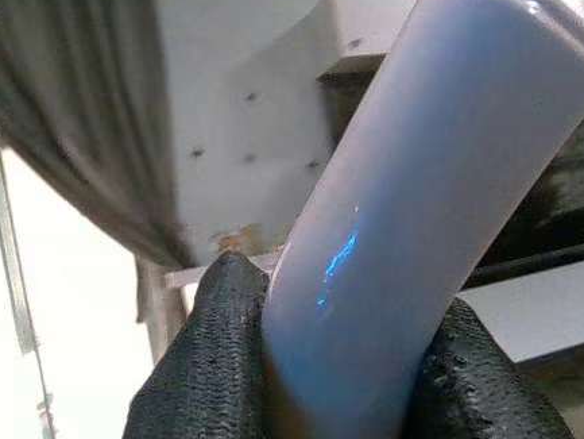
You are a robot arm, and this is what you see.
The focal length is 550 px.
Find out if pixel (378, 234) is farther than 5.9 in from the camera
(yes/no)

No.

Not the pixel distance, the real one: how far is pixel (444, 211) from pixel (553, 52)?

0.9 in.

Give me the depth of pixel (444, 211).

2.6 in.

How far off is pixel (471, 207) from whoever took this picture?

2.6 in.

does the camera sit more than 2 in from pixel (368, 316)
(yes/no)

Yes.

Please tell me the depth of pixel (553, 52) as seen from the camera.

2.5 in.

